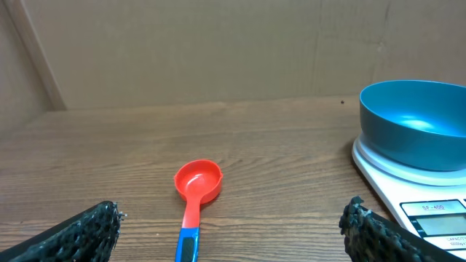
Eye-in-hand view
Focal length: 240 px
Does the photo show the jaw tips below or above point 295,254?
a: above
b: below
a

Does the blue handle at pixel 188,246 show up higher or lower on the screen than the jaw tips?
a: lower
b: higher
a

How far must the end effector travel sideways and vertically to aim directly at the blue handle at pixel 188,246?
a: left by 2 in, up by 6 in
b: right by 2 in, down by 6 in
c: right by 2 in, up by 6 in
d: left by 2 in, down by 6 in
d

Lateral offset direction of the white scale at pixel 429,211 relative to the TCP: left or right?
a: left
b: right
b

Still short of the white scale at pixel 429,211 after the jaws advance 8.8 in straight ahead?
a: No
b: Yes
a

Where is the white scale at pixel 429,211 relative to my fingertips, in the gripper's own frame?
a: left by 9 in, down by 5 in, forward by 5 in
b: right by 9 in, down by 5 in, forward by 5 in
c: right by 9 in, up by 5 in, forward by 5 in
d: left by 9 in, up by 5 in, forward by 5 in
b

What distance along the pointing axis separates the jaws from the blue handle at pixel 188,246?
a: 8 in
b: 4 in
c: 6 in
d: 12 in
b

